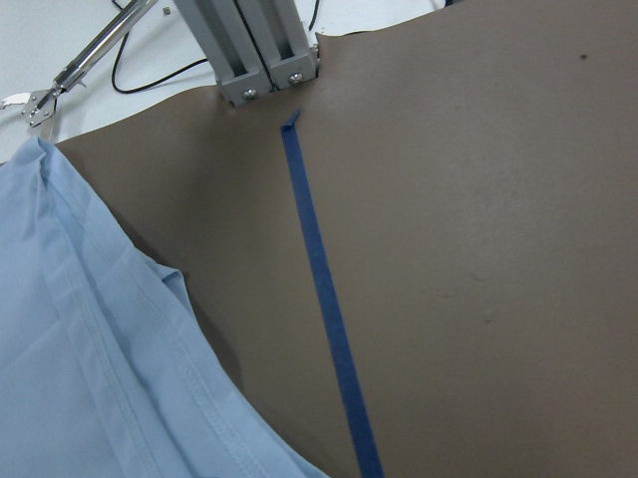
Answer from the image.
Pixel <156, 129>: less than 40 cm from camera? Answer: yes
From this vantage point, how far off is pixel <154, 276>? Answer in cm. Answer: Its depth is about 28 cm.
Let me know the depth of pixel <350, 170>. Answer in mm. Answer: I'd say 282 mm.
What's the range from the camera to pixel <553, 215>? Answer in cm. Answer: Roughly 24 cm from the viewpoint.
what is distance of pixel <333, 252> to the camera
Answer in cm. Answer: The depth is 26 cm.
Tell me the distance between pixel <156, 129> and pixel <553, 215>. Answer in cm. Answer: Close to 27 cm.
